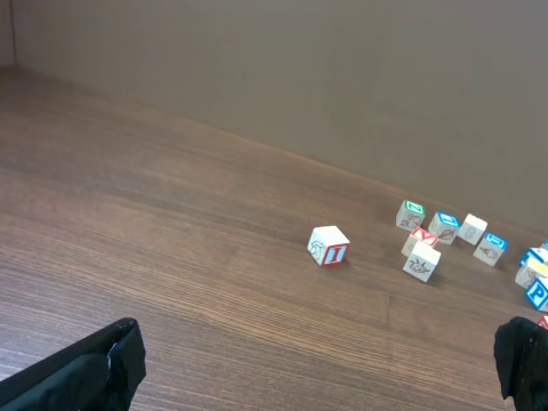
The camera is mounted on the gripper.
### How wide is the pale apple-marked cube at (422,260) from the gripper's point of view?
Around 30 mm

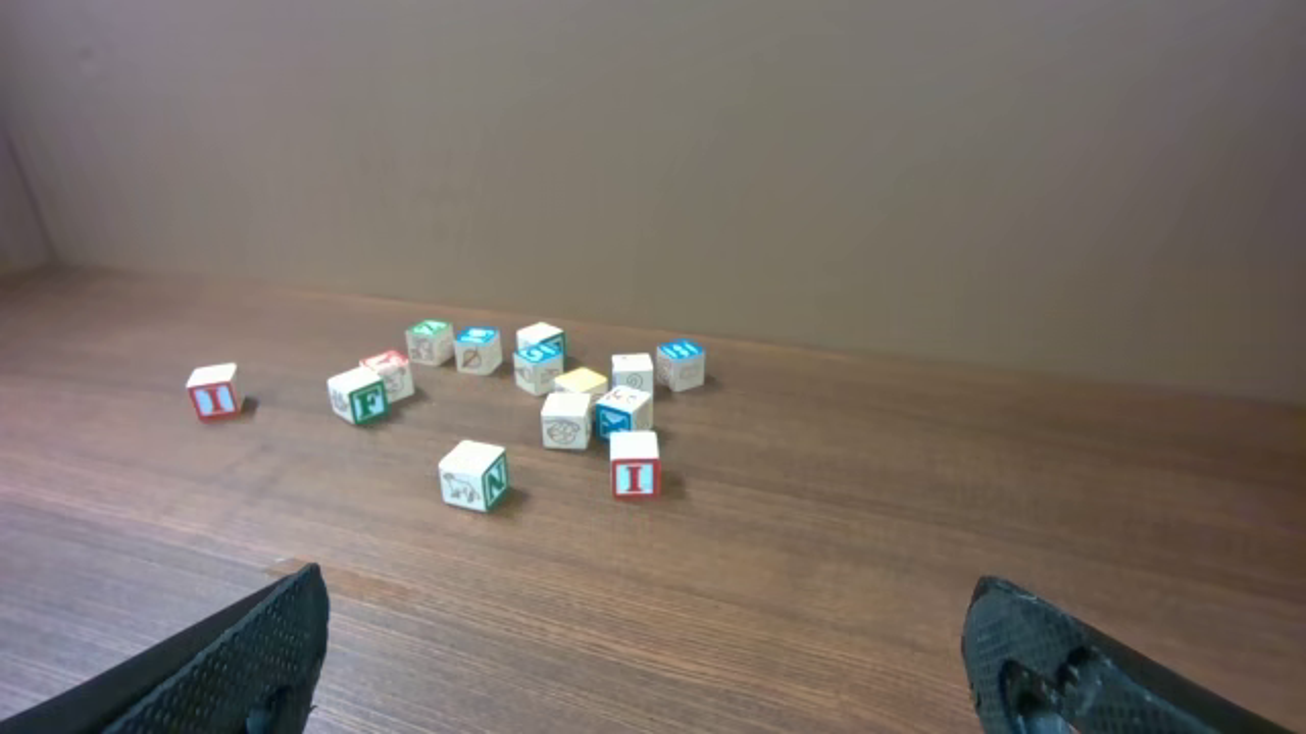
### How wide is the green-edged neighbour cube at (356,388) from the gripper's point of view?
Around 39 mm

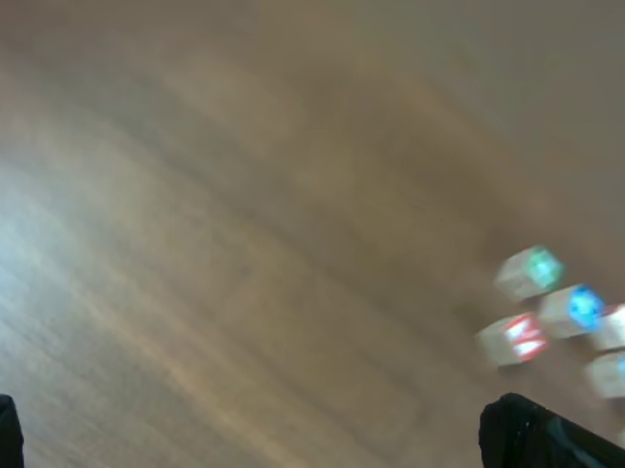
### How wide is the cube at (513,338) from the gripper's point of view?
Around 44 mm

